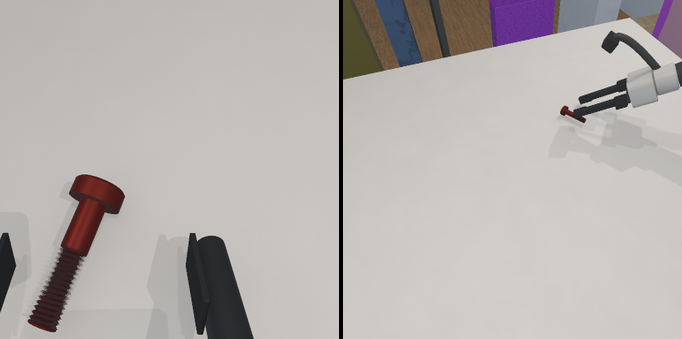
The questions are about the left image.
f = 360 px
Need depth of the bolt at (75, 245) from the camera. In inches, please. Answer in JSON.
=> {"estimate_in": 5.5}
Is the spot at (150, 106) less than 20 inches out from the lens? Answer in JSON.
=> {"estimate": true}
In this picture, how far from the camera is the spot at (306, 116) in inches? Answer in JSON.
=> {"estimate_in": 6.5}
